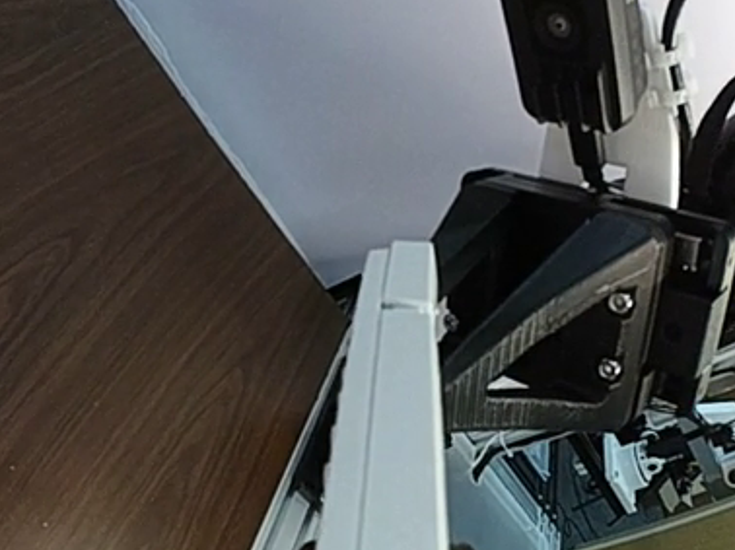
The point at <700, 185> is it farther from camera than the point at <436, 187>?
[A] Yes
[B] No
B
Would you say the point at <607, 352> or the point at <660, 527> is farther from the camera?
[A] the point at <660, 527>
[B] the point at <607, 352>
A
How far is it from the point at <90, 230> over to the point at <492, 290>?
[A] 0.65 metres
[B] 0.40 metres
B
Give me the depth of the point at <90, 230>.
[A] 0.50 metres
[B] 1.71 metres
[C] 3.15 metres
[D] 0.92 metres
A
The point at <376, 463> — depth?
[A] 0.08 metres
[B] 0.04 metres
[C] 0.02 metres
A
For this image, determine the depth of the point at <492, 290>.
[A] 0.07 metres
[B] 0.34 metres
[C] 0.20 metres
[D] 0.11 metres
C
